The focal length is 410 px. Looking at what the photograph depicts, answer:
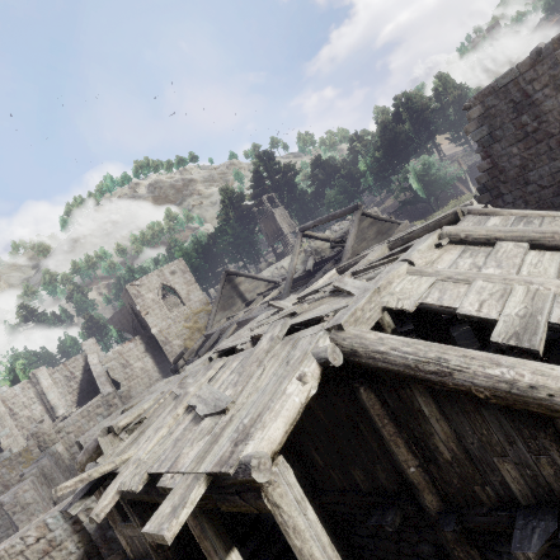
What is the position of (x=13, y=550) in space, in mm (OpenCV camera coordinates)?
(-7813, 7942, 11748)

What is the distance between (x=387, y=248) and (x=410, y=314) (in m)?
5.12

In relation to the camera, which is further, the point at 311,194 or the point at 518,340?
the point at 311,194

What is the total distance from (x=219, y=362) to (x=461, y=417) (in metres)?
4.29

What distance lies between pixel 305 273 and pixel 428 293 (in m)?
23.2

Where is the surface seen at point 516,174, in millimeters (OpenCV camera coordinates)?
(9447, -4189, 16330)

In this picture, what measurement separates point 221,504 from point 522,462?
12.5 ft

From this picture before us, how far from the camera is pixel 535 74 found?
570 inches

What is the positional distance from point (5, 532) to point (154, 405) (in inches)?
1160

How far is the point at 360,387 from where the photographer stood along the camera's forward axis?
5.95 m

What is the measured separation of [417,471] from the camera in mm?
5874

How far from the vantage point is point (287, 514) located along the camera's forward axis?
453 centimetres

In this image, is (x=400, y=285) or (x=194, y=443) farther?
(x=400, y=285)

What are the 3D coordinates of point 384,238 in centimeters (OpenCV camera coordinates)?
(610, -242, 2385)

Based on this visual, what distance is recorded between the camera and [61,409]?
37591mm

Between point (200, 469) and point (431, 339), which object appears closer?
point (200, 469)

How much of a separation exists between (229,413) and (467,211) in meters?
8.64

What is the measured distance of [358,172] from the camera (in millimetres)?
74735

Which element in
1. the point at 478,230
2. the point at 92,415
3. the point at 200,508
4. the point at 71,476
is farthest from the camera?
the point at 92,415

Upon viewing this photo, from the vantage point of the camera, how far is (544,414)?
449 centimetres

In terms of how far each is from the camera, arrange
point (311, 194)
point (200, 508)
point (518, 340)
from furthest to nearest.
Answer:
point (311, 194), point (200, 508), point (518, 340)

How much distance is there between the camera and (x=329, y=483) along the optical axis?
23.9 ft

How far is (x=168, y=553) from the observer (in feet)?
24.9
